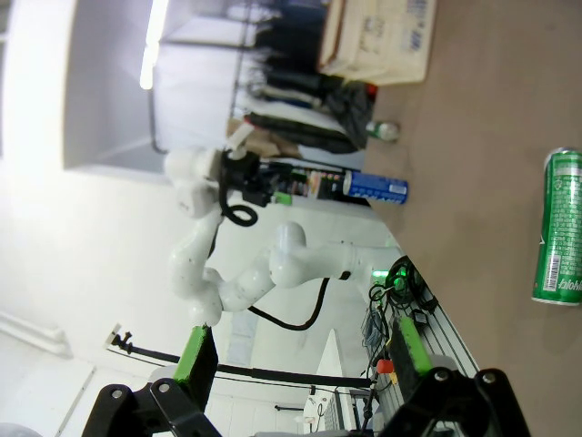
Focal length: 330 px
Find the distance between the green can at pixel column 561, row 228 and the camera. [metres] 0.21
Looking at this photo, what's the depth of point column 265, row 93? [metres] 1.60
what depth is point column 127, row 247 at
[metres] 1.73
